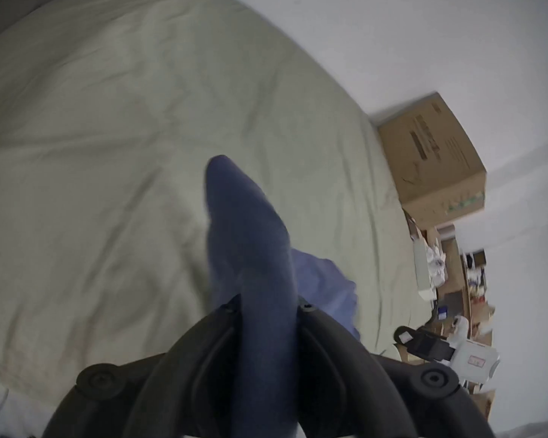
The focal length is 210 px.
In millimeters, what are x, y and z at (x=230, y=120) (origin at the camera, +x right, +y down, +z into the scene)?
(-72, -165, 328)

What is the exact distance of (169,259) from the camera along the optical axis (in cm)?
20.8

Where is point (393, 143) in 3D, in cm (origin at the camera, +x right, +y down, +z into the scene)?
(71.6, -43.9, 110.0)

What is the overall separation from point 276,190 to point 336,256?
0.183 metres

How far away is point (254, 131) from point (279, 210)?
14.9cm

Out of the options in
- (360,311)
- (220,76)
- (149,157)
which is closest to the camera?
(149,157)

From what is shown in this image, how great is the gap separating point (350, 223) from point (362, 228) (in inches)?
2.58

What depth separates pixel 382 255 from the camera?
59.4 cm

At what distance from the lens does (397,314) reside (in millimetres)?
573

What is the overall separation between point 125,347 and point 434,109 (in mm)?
1523

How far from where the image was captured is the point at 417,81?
0.877 metres

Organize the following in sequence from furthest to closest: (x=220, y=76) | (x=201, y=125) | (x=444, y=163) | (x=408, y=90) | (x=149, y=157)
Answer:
(x=408, y=90)
(x=444, y=163)
(x=220, y=76)
(x=201, y=125)
(x=149, y=157)

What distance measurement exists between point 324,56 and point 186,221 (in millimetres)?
1052

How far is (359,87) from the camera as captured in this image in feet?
3.201

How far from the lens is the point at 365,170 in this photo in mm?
710

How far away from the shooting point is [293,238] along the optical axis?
346mm

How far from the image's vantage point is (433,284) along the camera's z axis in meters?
0.883

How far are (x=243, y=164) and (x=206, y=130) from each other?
77 millimetres

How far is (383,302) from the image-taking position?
0.518 m

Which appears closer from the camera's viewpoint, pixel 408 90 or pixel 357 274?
pixel 357 274

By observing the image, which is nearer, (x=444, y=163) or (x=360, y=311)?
(x=360, y=311)

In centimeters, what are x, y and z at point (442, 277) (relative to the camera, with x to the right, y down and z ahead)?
(89.4, 32.2, 89.0)

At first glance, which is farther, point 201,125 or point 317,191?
point 317,191
